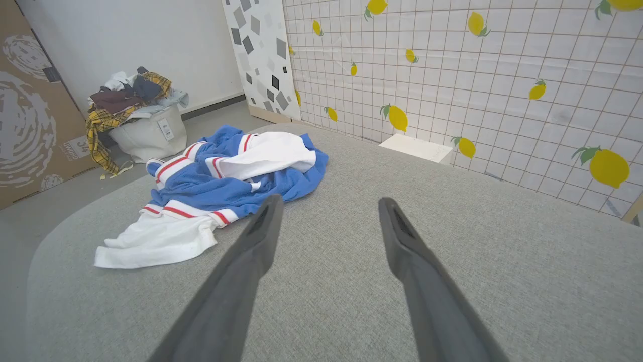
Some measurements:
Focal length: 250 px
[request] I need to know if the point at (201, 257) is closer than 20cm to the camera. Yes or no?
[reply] No
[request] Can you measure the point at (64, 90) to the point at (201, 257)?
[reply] ~153.4cm
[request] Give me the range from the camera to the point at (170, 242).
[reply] ~26.3cm
